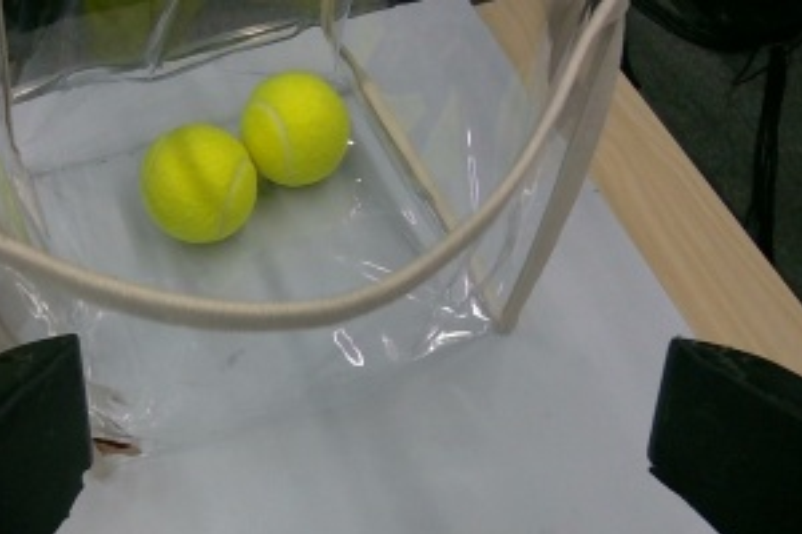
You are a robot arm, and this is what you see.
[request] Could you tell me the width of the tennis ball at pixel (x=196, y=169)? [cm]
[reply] 6.3 cm
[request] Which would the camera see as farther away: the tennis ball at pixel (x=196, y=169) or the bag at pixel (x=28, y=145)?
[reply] the bag
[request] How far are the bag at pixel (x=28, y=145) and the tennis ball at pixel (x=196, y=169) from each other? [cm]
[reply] 14.4 cm
